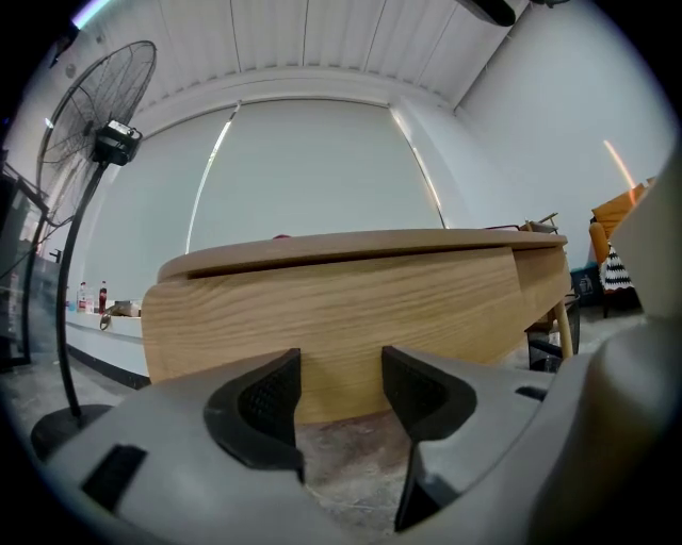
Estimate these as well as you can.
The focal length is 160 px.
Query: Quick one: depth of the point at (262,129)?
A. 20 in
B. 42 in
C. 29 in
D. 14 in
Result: B
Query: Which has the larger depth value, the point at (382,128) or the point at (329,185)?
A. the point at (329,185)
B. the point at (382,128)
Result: B
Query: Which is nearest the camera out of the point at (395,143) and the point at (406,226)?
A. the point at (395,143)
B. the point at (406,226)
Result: B
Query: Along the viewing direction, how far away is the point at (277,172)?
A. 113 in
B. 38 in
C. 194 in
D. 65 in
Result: B
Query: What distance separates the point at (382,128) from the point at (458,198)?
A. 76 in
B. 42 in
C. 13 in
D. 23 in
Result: B
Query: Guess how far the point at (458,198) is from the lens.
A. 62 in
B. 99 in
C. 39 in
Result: C
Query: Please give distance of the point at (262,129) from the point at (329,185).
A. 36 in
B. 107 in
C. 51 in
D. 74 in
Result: A
